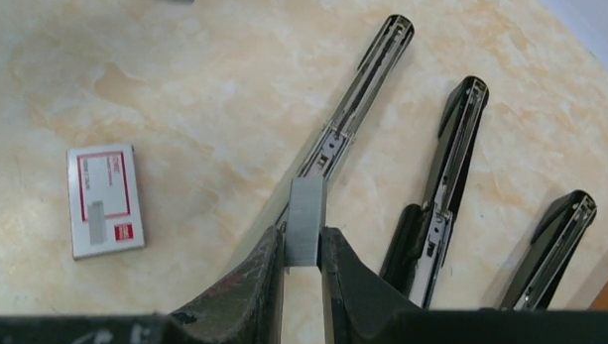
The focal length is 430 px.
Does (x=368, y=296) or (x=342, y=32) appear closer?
(x=368, y=296)

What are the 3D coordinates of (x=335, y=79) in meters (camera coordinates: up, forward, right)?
(0.078, 0.363, 0.027)

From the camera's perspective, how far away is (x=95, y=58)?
1.028 feet

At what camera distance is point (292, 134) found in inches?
12.98

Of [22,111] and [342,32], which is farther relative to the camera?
[342,32]

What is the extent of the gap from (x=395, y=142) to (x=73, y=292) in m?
0.251

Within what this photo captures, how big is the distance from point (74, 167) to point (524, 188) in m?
0.350

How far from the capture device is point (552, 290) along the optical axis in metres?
0.302

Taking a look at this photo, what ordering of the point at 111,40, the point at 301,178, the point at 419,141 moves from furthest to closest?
the point at 419,141, the point at 111,40, the point at 301,178

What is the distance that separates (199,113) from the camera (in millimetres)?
317

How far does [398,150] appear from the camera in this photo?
1.149ft

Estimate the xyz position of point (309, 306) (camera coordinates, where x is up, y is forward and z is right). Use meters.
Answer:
(-0.088, 0.280, 0.004)

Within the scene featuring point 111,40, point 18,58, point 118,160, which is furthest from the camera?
point 111,40

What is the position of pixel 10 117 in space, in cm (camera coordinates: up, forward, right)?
(3.5, 28.0, -18.9)

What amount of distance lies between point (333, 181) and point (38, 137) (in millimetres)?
199

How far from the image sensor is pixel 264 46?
1.176 feet

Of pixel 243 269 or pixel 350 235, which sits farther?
pixel 350 235

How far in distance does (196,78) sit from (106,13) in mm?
86

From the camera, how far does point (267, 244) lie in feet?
0.397

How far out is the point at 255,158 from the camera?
314 mm

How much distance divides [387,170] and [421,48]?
142 mm

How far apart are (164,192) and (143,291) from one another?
6.4 cm

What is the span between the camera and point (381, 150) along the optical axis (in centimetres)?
34.6
